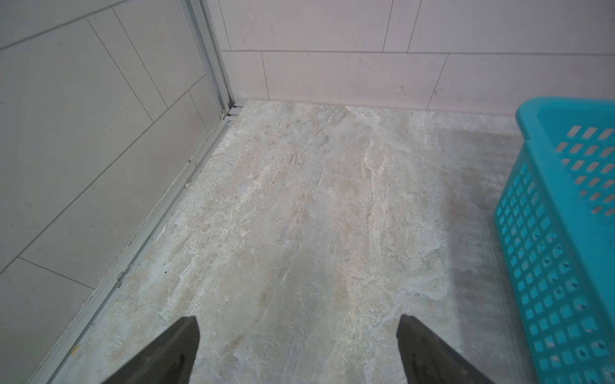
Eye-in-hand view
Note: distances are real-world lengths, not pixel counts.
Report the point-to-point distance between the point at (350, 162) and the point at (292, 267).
Approximately 6 inches.
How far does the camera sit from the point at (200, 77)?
Approximately 15 inches.
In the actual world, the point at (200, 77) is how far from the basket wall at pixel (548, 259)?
Approximately 19 inches.
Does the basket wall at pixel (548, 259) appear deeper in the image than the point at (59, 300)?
Nope.
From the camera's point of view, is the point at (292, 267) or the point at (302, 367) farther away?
The point at (292, 267).
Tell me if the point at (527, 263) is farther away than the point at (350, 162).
Nope.
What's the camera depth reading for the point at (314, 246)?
Approximately 9 inches.
